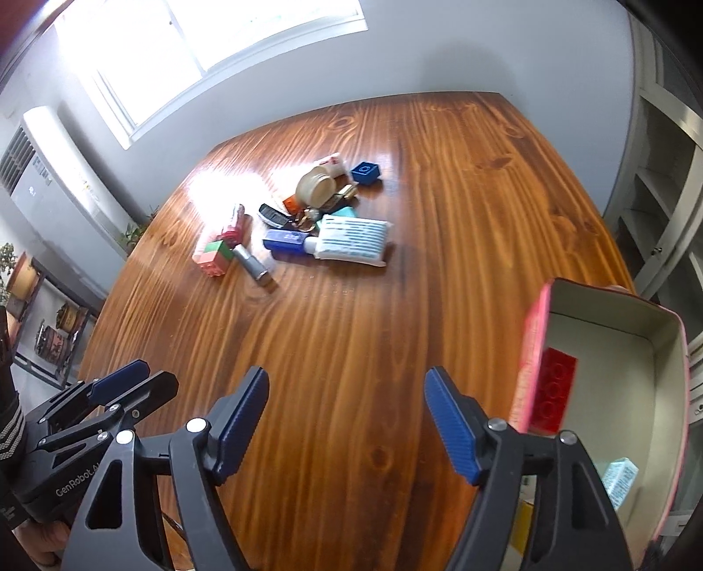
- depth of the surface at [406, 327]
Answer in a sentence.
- The camera is 9.5 inches from the surface at [406, 327].
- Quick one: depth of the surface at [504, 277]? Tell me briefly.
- Roughly 9.4 inches from the viewpoint.
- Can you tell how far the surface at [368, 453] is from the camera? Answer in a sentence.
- The surface at [368, 453] sits about 7.6 inches away.
